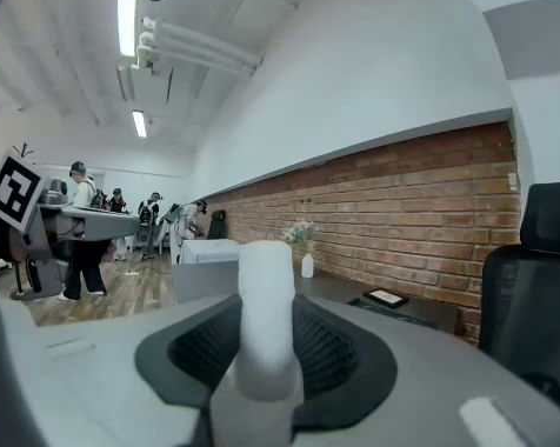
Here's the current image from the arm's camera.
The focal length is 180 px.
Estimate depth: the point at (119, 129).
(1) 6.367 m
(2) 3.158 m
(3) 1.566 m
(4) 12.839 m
(2) 3.158 m

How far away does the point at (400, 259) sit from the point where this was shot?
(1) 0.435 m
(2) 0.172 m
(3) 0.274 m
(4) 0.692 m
(4) 0.692 m

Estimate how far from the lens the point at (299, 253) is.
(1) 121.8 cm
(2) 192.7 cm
(1) 121.8 cm

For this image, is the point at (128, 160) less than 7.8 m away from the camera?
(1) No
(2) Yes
(2) Yes

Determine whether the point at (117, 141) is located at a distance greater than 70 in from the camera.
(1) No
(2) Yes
(2) Yes

